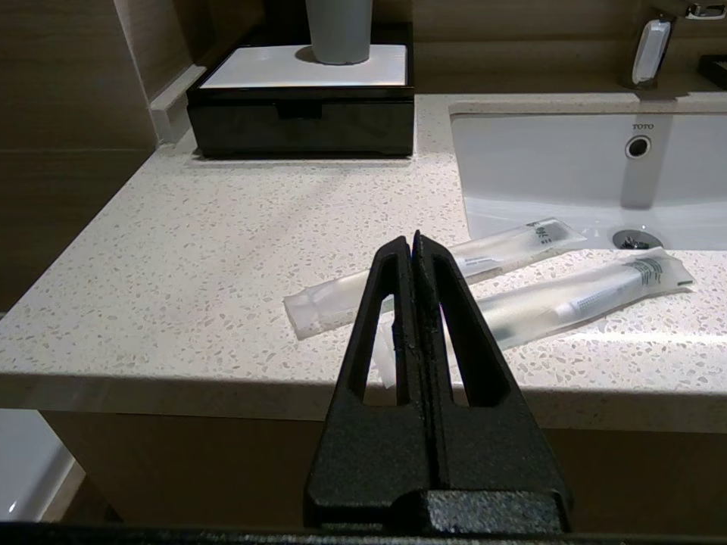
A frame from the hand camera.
Compared with the point at (126, 460), is the point at (55, 134) closer to the camera? Reply YES or NO. NO.
What distance separates the point at (192, 155) from the camera? Roughly is fine. Roughly 20 inches.
Could you estimate how far the point at (313, 244) is from the camera? Roughly is fine. Roughly 15 inches.
